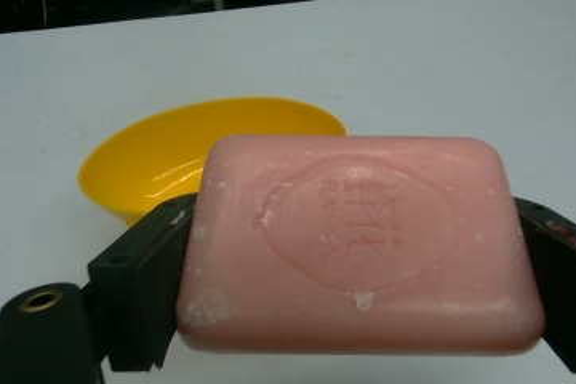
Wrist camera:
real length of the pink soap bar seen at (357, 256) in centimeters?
6.7 cm
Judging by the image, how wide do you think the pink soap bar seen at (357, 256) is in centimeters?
4.4 cm
